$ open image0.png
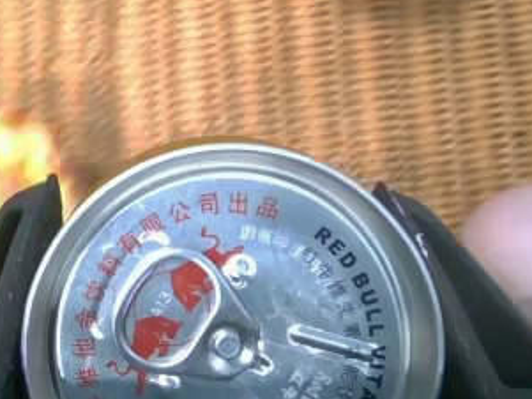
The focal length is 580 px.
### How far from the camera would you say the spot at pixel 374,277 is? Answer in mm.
96

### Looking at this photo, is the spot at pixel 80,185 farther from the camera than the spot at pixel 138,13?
No.

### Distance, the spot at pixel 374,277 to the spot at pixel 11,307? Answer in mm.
60

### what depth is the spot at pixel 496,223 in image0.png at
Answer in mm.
257

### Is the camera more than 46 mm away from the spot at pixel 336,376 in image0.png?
Yes.

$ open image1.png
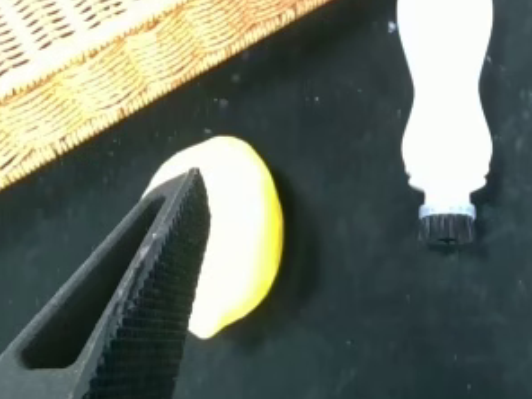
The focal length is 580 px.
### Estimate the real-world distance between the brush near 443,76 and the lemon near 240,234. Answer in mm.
126

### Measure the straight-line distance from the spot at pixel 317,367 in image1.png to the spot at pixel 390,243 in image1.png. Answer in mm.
70

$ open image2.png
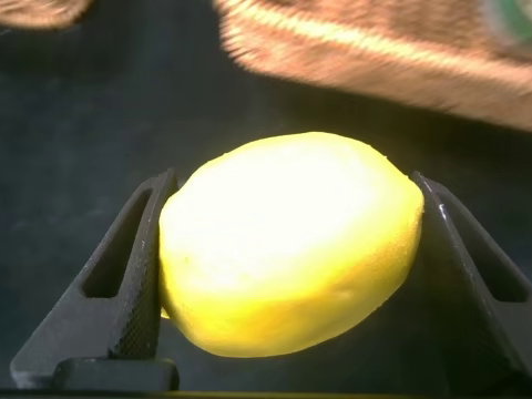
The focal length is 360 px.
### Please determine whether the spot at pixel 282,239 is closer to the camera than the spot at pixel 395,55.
Yes.

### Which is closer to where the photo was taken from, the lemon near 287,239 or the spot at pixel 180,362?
lemon near 287,239

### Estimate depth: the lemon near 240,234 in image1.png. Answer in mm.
250

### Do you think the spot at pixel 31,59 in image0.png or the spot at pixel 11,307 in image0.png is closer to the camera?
spot at pixel 11,307 in image0.png

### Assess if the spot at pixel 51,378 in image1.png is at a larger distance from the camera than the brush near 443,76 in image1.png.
No.

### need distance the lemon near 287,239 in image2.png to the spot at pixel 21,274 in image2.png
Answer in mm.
201

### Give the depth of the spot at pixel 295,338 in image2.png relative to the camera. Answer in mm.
95

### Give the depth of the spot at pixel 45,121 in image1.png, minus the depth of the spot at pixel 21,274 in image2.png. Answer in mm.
82

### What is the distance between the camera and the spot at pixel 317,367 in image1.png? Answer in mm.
277

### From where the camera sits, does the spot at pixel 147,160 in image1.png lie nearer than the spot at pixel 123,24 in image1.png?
No.

